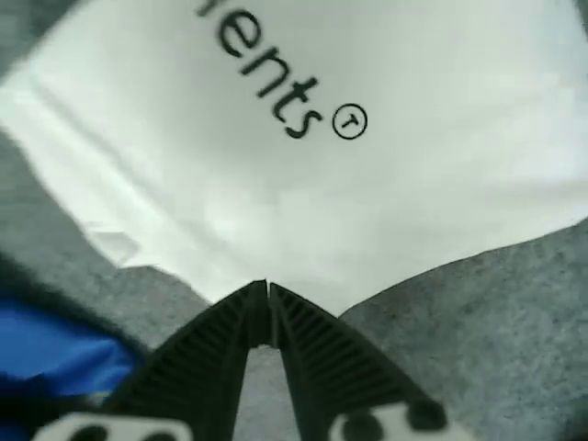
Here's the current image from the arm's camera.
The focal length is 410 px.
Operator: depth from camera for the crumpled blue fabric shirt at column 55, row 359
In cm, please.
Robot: 19.4 centimetres.
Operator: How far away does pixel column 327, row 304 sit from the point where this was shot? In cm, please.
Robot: 19.1 centimetres.
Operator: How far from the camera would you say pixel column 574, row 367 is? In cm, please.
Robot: 22.6 centimetres.
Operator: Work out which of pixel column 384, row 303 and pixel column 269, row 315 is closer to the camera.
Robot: Pixel column 269, row 315.
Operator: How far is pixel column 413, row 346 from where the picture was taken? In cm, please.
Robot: 21.6 centimetres.
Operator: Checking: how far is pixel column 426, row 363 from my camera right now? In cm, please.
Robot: 22.1 centimetres.
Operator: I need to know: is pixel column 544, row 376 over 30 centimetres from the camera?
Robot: No.
